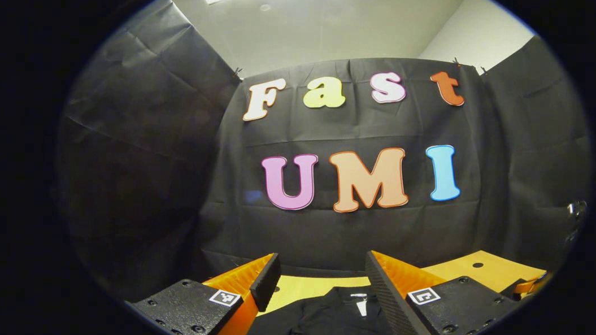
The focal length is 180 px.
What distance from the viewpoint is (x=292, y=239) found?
790 millimetres

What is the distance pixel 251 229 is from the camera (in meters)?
0.87

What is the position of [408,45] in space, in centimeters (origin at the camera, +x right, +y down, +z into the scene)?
(123.9, -169.6, 134.8)

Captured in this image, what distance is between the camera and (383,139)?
722 millimetres

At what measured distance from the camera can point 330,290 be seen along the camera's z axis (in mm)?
475

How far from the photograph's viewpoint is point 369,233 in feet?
2.23

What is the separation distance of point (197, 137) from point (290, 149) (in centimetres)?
51.7

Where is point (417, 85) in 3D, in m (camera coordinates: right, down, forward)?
(0.600, -0.497, 0.684)

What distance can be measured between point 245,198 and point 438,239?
986 millimetres

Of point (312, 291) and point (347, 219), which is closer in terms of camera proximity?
point (312, 291)

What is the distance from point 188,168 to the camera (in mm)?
809

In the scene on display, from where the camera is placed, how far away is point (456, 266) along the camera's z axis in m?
0.41

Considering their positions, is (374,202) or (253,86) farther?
(253,86)

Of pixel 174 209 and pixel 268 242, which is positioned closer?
pixel 174 209

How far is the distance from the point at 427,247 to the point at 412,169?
422 mm

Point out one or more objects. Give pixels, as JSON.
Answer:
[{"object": "jacket", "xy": [329, 324]}]

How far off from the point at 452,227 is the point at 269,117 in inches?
45.76

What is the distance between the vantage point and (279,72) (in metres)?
1.08
